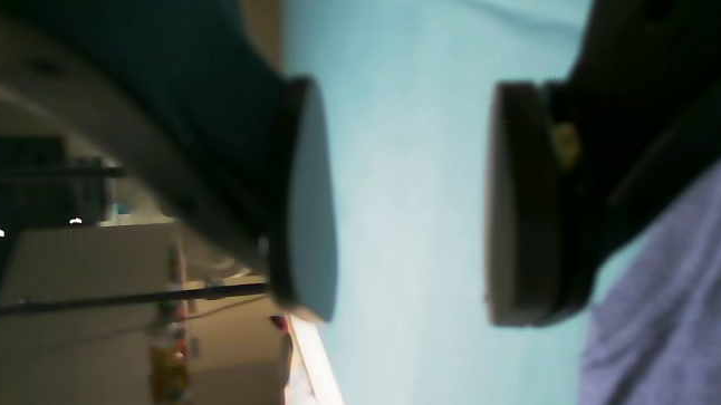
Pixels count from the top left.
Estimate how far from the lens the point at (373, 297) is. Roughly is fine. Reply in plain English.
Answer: Depth: 595 mm.
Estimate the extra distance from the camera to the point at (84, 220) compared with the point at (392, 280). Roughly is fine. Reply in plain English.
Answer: The point at (84, 220) is farther by 4653 mm.
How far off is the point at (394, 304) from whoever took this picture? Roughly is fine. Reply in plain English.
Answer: Its depth is about 529 mm.
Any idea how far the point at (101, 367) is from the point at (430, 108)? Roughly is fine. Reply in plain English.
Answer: ~4986 mm
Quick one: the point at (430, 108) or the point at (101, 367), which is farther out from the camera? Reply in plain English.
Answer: The point at (101, 367) is the farther one.
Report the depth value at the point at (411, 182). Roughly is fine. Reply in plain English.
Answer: Roughly 467 mm.
